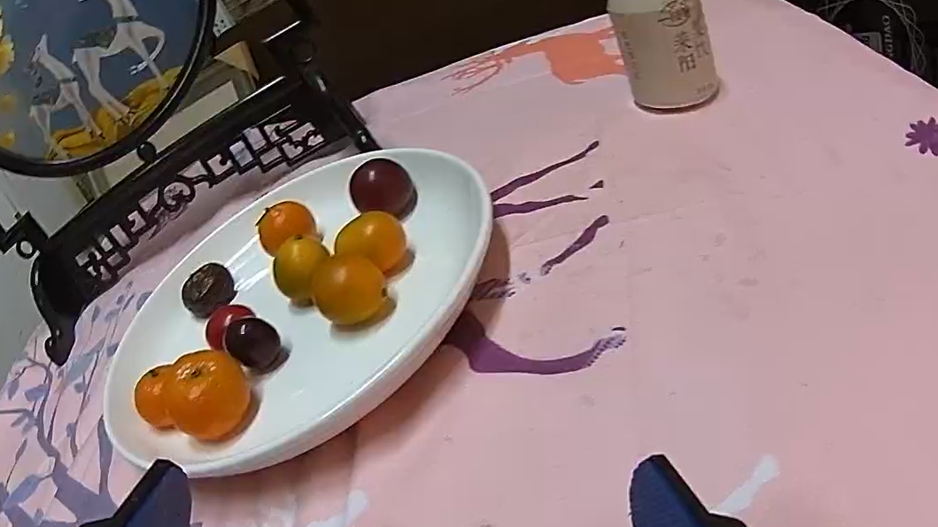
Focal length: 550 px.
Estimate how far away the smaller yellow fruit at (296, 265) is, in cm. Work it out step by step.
Physical size ≈ 3.7 cm
Edges: (283, 293), (311, 236)
Size in pixels = √((311 − 283)² + (293 − 236)²) = 64 px
Distance = focal length × physical size / size in pixels = 550 × 3.7 / 64 = 31.8 cm
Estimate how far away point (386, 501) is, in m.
0.205
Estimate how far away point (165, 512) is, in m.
0.098
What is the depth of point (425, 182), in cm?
34.4
